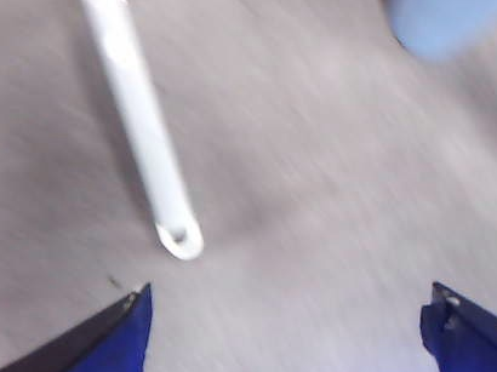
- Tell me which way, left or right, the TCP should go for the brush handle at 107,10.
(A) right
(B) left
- B
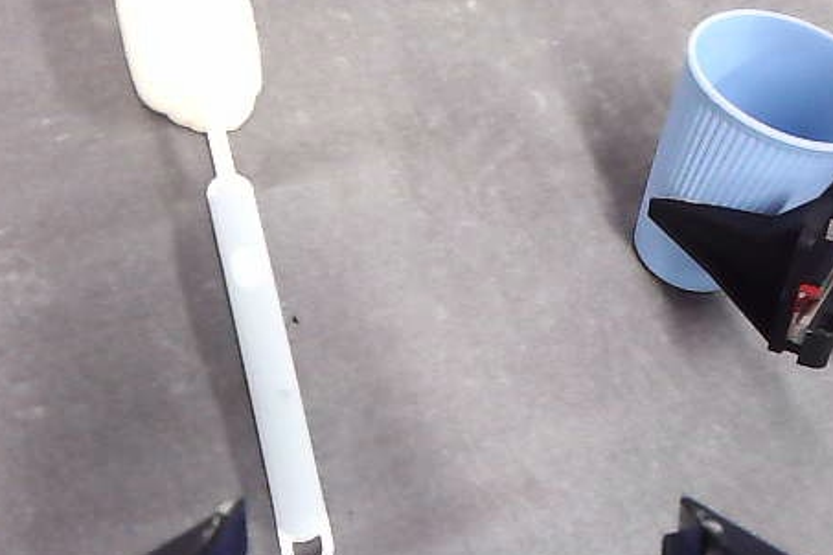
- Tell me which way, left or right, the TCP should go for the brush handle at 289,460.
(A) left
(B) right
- A
